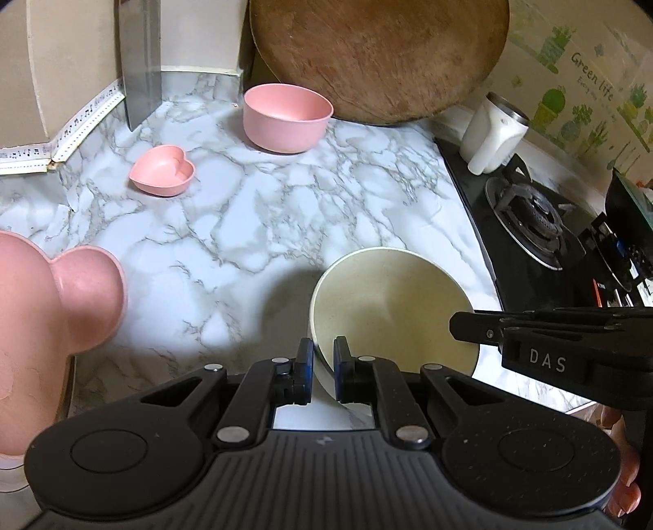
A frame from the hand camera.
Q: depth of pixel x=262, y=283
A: 10.0 inches
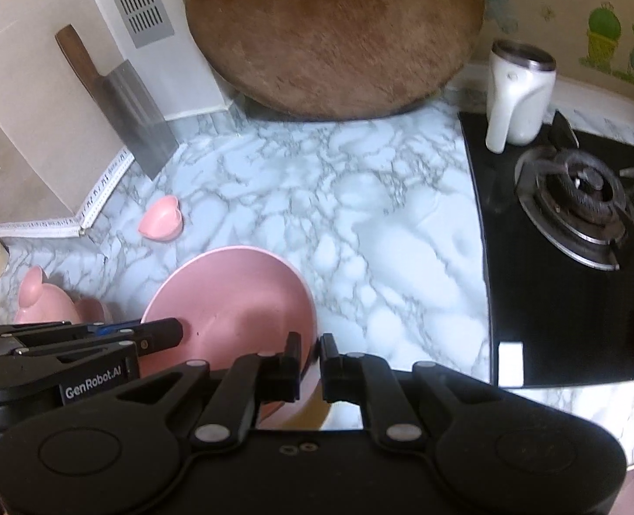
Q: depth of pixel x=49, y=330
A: 5.3 inches
